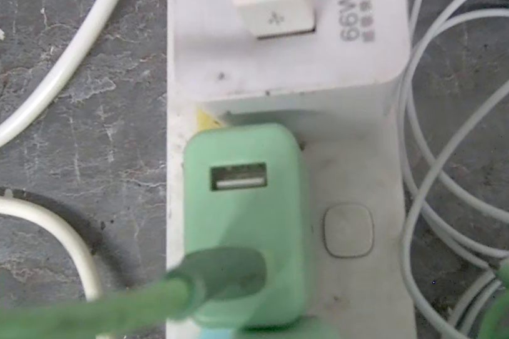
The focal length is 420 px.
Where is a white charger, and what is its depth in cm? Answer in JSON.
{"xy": [287, 49], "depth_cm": 8.8}
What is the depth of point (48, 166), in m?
0.177
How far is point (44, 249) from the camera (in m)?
0.171
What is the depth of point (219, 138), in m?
0.091
